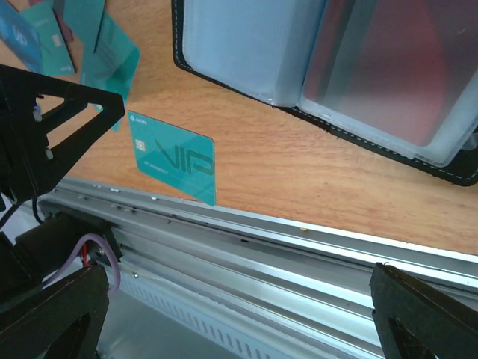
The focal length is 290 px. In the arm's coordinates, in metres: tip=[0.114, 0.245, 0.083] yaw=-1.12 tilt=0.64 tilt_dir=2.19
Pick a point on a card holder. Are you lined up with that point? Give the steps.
Card holder: pixel (213, 48)
Where the gripper would land if lowered straight down: (329, 181)
Error right in the picture ≈ -0.062 m
Error up in the picture ≈ 0.058 m
Picture right, in the arm's axes = (cos(yaw), sin(yaw)) = (cos(-1.12), sin(-1.12)) = (0.436, -0.900)
Picture up, in the arm's axes = (-sin(yaw), cos(yaw)) = (0.900, 0.436)
Move = error right · picture right + error up · picture up = -0.062 · (0.436, -0.900) + 0.058 · (0.900, 0.436) = (0.025, 0.081) m
Target = tip + move = (0.114, 0.245) + (0.025, 0.081) = (0.139, 0.326) m
Length of the move = √(0.025² + 0.081²) = 0.085 m
Lined up (within 0.02 m)? 0.085 ≥ 0.02, so no
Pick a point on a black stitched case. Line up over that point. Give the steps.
Black stitched case: pixel (460, 172)
Where the gripper would land if lowered straight down: (329, 181)
Error right in the picture ≈ 0.048 m
Error up in the picture ≈ 0.023 m
Picture right, in the arm's axes = (cos(yaw), sin(yaw)) = (cos(-1.12), sin(-1.12)) = (0.436, -0.900)
Picture up, in the arm's axes = (-sin(yaw), cos(yaw)) = (0.900, 0.436)
Move = error right · picture right + error up · picture up = 0.048 · (0.436, -0.900) + 0.023 · (0.900, 0.436) = (0.042, -0.033) m
Target = tip + move = (0.114, 0.245) + (0.042, -0.033) = (0.156, 0.212) m
Length of the move = √(0.042² + (-0.033)²) = 0.053 m
Lined up already (within 0.02 m)? 0.053 ≥ 0.02, so no
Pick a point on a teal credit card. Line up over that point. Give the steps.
Teal credit card: pixel (173, 155)
Where the gripper would land if lowered straight down: (329, 181)
Error right in the picture ≈ -0.114 m
Error up in the picture ≈ -0.019 m, ignoring height (the point only appears above the landing spot because of the viewpoint)
Picture right, in the arm's axes = (cos(yaw), sin(yaw)) = (cos(-1.12), sin(-1.12)) = (0.436, -0.900)
Picture up, in the arm's axes = (-sin(yaw), cos(yaw)) = (0.900, 0.436)
Move = error right · picture right + error up · picture up = -0.114 · (0.436, -0.900) + (-0.019) · (0.900, 0.436) = (-0.067, 0.094) m
Target = tip + move = (0.114, 0.245) + (-0.067, 0.094) = (0.047, 0.339) m
Length of the move = √((-0.067)² + 0.094²) = 0.115 m
Lined up already (within 0.02 m)? 0.115 ≥ 0.02, so no
